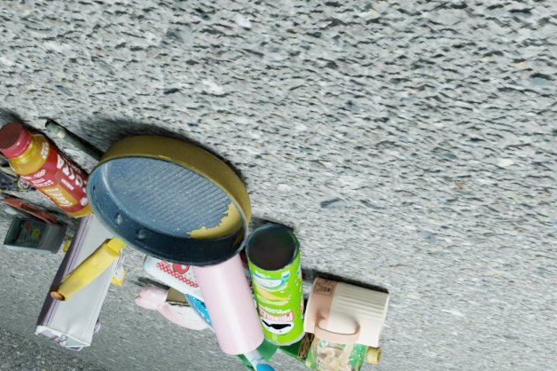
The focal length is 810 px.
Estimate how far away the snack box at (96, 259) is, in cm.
149.5
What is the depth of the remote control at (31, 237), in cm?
140.7
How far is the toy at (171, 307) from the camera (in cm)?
157.9
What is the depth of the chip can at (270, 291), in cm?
112.0
